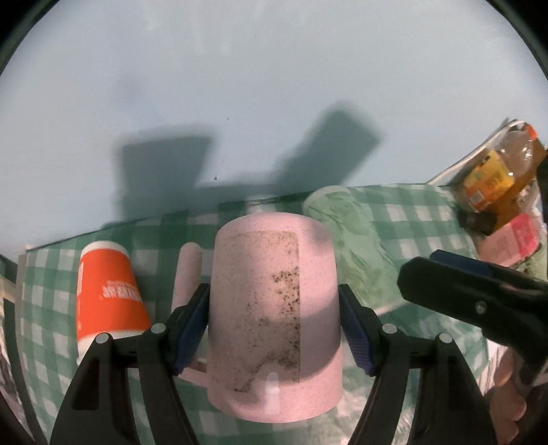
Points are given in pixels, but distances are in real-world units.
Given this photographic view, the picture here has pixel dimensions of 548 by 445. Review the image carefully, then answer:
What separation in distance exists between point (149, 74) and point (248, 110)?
8.2cm

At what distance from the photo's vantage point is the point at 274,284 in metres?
0.09

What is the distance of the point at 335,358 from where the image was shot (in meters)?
0.08

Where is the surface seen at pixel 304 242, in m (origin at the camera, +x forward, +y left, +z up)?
(0.098, -0.015, -0.005)

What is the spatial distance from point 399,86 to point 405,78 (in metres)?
0.01

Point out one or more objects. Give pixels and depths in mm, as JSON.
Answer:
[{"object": "pink handle", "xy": [187, 274], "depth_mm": 140}]

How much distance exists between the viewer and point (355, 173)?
0.841 feet

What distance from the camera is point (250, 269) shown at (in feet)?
0.30

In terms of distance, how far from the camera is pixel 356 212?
191 mm

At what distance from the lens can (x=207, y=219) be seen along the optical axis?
240mm

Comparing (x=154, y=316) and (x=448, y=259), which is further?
(x=154, y=316)

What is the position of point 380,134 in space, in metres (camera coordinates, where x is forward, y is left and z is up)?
(0.194, -0.119, 0.108)

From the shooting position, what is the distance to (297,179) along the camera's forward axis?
244mm

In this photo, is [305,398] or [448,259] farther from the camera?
[448,259]

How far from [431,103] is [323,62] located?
0.15 meters

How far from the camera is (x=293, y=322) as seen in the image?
0.267ft

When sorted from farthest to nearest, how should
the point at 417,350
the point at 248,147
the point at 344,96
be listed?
the point at 248,147, the point at 344,96, the point at 417,350

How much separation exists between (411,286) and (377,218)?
0.722ft
